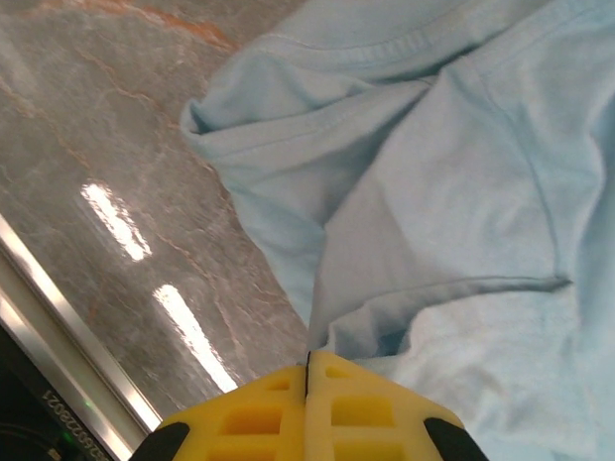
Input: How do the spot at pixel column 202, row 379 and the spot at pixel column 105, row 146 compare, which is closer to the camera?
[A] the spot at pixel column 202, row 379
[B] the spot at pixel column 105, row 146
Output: B
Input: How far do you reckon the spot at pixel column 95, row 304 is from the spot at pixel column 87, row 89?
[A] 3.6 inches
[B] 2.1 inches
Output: A
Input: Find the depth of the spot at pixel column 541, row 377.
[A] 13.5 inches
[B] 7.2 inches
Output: B
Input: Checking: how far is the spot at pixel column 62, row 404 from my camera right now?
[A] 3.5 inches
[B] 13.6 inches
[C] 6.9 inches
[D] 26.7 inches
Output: C
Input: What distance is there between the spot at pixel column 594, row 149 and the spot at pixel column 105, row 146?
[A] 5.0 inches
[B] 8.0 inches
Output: B
